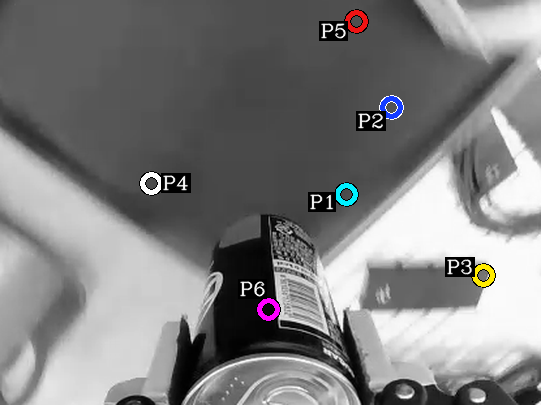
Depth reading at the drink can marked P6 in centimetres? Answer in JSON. {"value_cm": 13.1}
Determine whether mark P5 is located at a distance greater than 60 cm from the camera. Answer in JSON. {"value": false}
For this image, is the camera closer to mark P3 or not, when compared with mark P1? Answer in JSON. {"value": false}
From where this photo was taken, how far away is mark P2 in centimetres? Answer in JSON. {"value_cm": 27.3}
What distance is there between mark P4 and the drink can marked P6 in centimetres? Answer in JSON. {"value_cm": 17.2}
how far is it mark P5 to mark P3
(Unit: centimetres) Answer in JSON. {"value_cm": 39.3}
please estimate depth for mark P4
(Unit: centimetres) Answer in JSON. {"value_cm": 28.2}
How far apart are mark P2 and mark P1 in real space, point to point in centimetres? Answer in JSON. {"value_cm": 6.2}
